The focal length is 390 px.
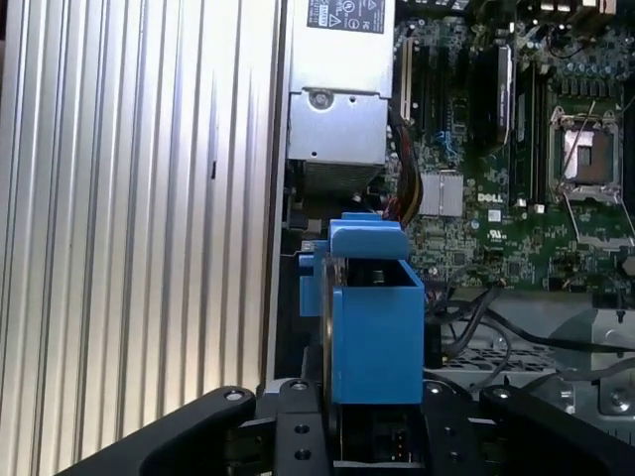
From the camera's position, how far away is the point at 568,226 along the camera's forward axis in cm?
41.1

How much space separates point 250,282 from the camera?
0.40 meters

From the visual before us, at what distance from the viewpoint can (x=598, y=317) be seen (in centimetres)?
32.3

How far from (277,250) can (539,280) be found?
1.015 feet

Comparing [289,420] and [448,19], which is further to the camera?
[448,19]

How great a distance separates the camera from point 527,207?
1.291 feet

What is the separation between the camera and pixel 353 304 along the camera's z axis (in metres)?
0.10

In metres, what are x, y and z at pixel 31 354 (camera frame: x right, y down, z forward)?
(-0.273, 0.107, 0.371)

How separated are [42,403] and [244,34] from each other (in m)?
0.42

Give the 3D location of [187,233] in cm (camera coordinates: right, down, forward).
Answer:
(-13.0, -1.0, 39.4)

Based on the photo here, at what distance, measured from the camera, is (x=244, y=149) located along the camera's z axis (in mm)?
405

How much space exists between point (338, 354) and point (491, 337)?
1.180ft

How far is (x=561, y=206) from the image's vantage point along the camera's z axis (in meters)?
0.41

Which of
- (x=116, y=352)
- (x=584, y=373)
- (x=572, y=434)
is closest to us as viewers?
(x=572, y=434)

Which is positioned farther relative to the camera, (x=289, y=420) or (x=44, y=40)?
(x=44, y=40)

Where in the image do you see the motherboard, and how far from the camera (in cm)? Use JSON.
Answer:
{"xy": [497, 233], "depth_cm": 40.5}

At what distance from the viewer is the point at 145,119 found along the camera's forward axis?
39.7 centimetres
